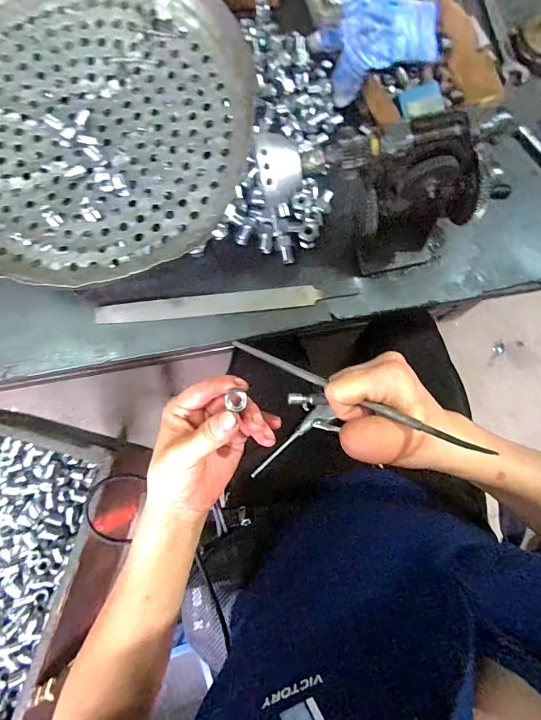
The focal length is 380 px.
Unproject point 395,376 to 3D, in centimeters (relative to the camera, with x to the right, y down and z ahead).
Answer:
(8.1, 1.0, 24.7)

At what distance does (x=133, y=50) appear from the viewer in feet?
1.465

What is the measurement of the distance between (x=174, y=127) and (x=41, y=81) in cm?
16.8

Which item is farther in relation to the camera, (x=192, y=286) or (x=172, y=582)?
(x=192, y=286)

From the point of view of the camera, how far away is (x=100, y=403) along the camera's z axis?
1.003 metres

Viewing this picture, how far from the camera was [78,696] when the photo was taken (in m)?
0.288

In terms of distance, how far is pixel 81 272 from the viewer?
0.405 metres

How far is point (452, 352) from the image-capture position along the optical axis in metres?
1.044

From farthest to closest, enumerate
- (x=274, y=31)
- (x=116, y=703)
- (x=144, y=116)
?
(x=274, y=31), (x=144, y=116), (x=116, y=703)

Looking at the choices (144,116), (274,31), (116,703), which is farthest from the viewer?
(274,31)

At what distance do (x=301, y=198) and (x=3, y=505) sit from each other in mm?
525

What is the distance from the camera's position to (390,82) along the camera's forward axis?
0.475 meters

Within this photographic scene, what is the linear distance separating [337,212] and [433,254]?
12.3 centimetres

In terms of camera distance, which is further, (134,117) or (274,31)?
(274,31)

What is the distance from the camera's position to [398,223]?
0.438 metres

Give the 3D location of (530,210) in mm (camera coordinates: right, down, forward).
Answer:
(312, -180, 448)

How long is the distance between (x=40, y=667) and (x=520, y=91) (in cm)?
90.1

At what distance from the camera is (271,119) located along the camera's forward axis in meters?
0.452

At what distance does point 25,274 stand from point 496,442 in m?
0.463

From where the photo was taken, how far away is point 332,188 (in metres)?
0.443

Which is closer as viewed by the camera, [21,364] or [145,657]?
[145,657]

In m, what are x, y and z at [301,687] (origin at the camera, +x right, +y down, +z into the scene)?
(0.016, 0.164, 0.195)

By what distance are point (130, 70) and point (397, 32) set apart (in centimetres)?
31.6
